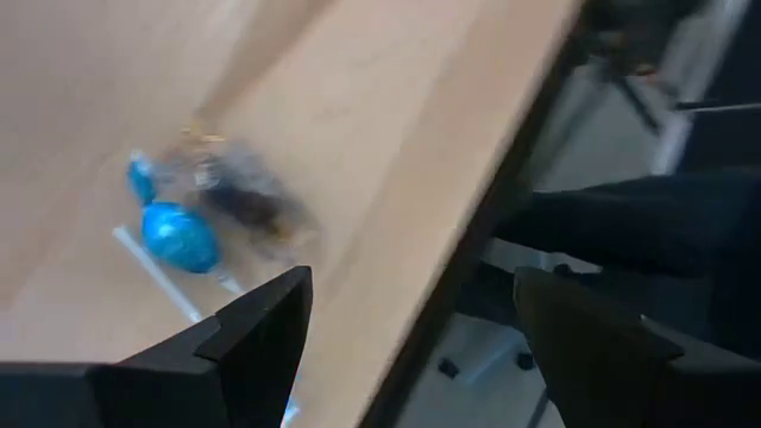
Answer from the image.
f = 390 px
### Is the blurred blue lollipop near column 180, row 233 positioned less than 5 centimetres from the arm's fingertips? Return JSON.
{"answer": false}

